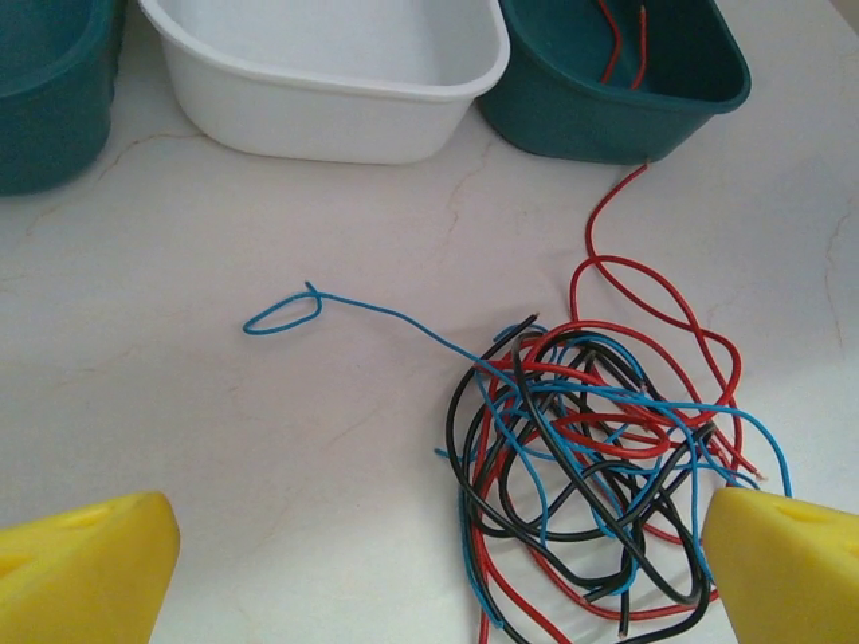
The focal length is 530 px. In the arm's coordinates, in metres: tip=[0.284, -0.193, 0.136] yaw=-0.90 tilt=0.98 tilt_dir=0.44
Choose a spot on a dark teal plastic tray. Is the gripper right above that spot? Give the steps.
Dark teal plastic tray: at (550, 106)
Going straight down, the gripper lands at: (332, 561)
Error right in the image ≈ 0.089 m
Error up in the image ≈ 0.218 m
Image right, in the arm's axes = (cos(yaw), sin(yaw)) = (cos(-0.90), sin(-0.90)) = (0.622, -0.783)
Image up, in the arm's axes = (-sin(yaw), cos(yaw)) = (0.783, 0.622)
Move = error right × image right + error up × image up = 0.089 × (0.622, -0.783) + 0.218 × (0.783, 0.622) = (0.226, 0.066) m
Goal = tip + move = (0.284, -0.193) + (0.226, 0.066) = (0.510, -0.127) m
Distance to move = √(0.226² + 0.066²) = 0.235 m
Lined up (within 0.02 m)? 0.235 ≥ 0.02, so no
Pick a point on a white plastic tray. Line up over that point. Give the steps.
White plastic tray: at (368, 81)
Going straight down, the gripper lands at: (332, 561)
Error right in the image ≈ -0.011 m, ignoring height (the point only appears right of the landing spot because of the viewpoint)
Error up in the image ≈ 0.175 m
Image right, in the arm's axes = (cos(yaw), sin(yaw)) = (cos(-0.90), sin(-0.90)) = (0.622, -0.783)
Image up, in the arm's axes = (-sin(yaw), cos(yaw)) = (0.783, 0.622)
Move = error right × image right + error up × image up = -0.011 × (0.622, -0.783) + 0.175 × (0.783, 0.622) = (0.130, 0.117) m
Goal = tip + move = (0.284, -0.193) + (0.130, 0.117) = (0.414, -0.076) m
Distance to move = √(0.130² + 0.117²) = 0.175 m
Lined up before the move (within 0.02 m)? 0.175 ≥ 0.02, so no
